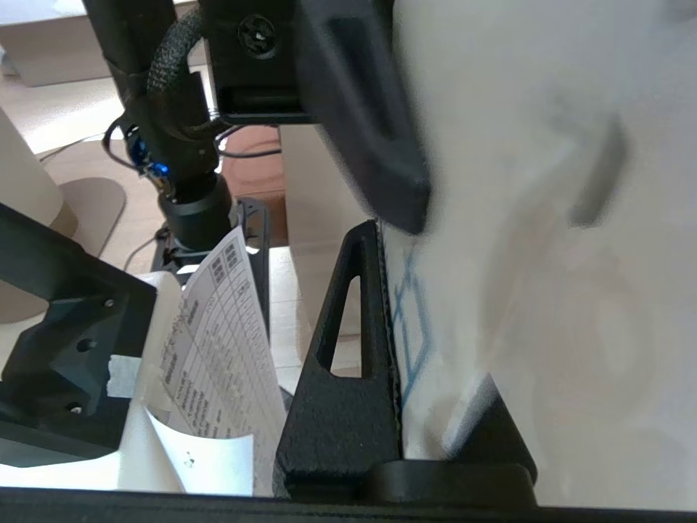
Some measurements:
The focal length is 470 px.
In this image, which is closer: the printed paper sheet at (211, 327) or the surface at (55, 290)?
the surface at (55, 290)
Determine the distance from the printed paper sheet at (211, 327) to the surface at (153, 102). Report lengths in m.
about 0.218 metres
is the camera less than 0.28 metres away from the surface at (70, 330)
yes
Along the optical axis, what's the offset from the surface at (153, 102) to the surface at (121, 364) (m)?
about -0.189 metres
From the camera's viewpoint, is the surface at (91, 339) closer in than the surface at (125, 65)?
yes
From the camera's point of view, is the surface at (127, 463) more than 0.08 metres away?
yes
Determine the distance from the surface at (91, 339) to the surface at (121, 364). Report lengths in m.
about 0.017 metres
